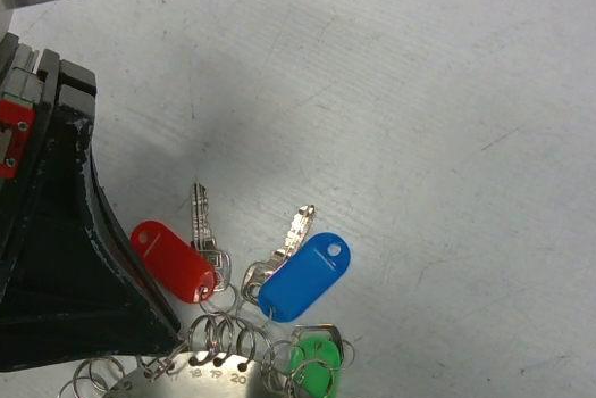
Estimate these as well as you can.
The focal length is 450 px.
Which way should the camera turn, left or right, for the red key seen at <173, 260> to leave the frame before whatever is at the centre of the current view does?
right
To guide a person at the camera from the red key seen at <173, 260> to the blue key seen at <321, 260>, do I say go left or right?
right
